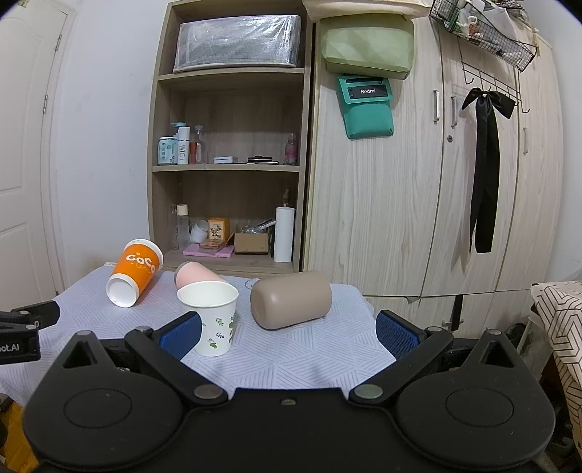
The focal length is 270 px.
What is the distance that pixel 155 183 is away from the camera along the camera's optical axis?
75.9 centimetres

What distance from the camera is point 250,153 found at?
0.966m

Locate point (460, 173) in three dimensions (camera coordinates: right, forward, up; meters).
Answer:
(0.512, 0.659, 0.233)

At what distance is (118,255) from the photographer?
116.4cm

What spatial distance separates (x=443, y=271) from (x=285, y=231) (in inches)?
20.52

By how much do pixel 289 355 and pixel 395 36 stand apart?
71.2 cm

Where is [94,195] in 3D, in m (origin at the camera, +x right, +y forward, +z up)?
(-0.950, 1.069, 0.279)

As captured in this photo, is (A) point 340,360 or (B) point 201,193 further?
(B) point 201,193

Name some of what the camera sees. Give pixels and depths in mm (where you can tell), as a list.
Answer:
- tan cup (291, 299): 360 mm
- wardrobe (418, 200): 687 mm
- pink cup (193, 275)
- white floral paper cup (214, 317): 286 mm

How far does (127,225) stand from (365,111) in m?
1.110

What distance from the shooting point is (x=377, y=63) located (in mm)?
493

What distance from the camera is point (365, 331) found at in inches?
15.14

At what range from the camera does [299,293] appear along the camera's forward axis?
0.369m

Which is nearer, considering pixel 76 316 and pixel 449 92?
pixel 76 316

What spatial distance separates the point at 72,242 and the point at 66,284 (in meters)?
0.272

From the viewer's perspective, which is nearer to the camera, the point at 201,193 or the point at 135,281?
the point at 135,281

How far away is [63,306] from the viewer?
1.134 ft

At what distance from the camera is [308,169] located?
2.408ft
